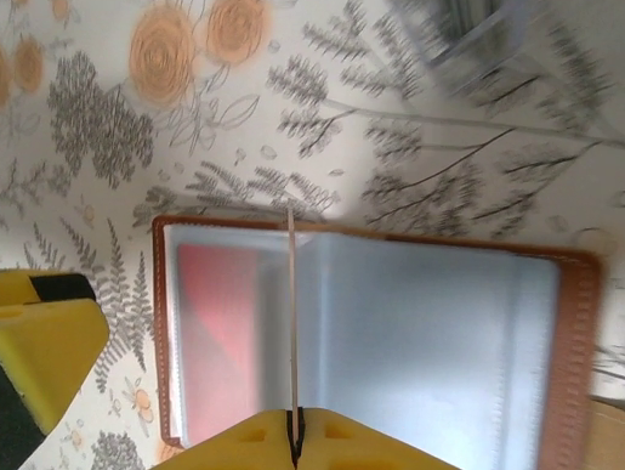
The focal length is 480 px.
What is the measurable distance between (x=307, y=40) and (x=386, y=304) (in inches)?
3.61

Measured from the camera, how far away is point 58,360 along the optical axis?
134 millimetres

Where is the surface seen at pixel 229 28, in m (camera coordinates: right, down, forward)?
(-0.031, -0.077, 0.178)

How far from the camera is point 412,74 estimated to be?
14.5cm

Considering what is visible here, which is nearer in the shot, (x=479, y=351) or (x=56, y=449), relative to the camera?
(x=479, y=351)

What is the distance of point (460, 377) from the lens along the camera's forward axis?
0.467ft

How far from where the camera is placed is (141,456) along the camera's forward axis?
0.244 m

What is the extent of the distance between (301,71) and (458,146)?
6.0cm

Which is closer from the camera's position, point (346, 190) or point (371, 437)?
point (371, 437)

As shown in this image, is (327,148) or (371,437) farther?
(327,148)

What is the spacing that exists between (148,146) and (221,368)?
4.05 inches

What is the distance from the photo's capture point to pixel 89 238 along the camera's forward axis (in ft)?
0.796

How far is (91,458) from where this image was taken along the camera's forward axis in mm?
271

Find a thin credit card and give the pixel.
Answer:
(293,315)

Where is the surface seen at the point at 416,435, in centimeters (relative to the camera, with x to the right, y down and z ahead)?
(3.3, 6.4, 15.1)

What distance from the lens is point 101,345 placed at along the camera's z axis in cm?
15.2

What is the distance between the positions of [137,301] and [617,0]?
0.697ft

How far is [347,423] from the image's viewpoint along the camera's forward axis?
0.267 ft
